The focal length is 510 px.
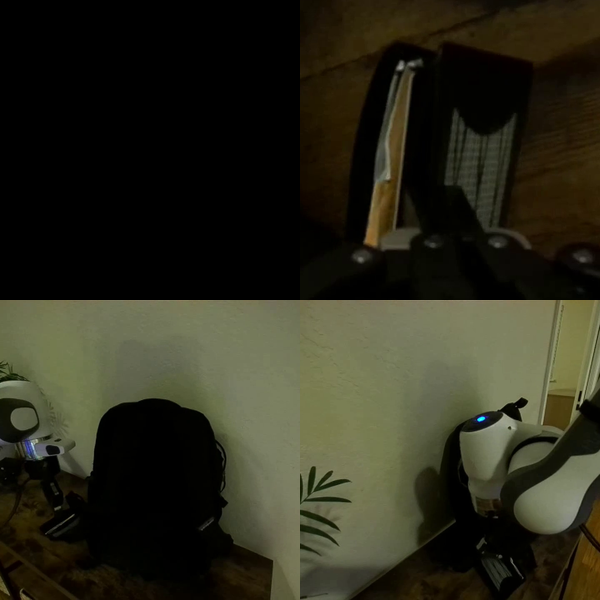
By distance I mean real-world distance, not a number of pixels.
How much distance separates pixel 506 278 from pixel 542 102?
0.154 m

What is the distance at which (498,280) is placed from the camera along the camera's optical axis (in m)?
0.116

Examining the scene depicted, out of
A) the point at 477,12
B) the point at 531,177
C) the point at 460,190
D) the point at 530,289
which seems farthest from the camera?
the point at 531,177

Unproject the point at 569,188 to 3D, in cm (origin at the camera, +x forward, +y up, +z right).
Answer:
(27.0, -2.0, 5.7)

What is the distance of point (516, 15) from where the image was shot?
246 mm

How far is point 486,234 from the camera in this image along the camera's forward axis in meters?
0.137

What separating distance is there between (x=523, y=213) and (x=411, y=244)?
0.510 feet

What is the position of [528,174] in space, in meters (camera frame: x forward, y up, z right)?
(0.269, -0.012, 0.037)

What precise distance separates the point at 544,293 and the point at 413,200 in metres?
0.064

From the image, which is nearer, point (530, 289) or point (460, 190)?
point (530, 289)

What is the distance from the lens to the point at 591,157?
265 mm

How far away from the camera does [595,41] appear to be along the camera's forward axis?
0.813ft

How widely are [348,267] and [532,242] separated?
0.596ft

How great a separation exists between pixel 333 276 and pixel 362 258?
0.010 m

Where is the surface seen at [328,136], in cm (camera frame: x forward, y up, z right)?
(27.0, 0.8, -6.5)

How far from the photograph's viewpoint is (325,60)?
25.8 cm

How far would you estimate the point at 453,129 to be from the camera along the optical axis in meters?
0.159

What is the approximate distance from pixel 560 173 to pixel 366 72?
0.108 metres

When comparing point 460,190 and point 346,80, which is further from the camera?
point 346,80

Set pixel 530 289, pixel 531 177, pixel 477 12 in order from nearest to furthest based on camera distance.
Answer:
pixel 530 289 < pixel 477 12 < pixel 531 177

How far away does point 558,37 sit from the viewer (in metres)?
0.248

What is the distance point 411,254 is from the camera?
0.404 feet
